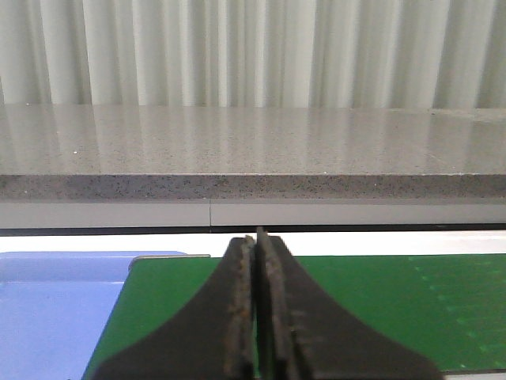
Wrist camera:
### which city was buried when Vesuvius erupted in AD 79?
Pompeii was buried, along with nearby towns like Herculaneum.

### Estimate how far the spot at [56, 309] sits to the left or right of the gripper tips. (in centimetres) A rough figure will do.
Left by 21 cm

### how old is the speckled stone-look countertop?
Can't tell its age from the photo.

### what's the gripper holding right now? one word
Nothing

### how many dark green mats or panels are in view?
Just one

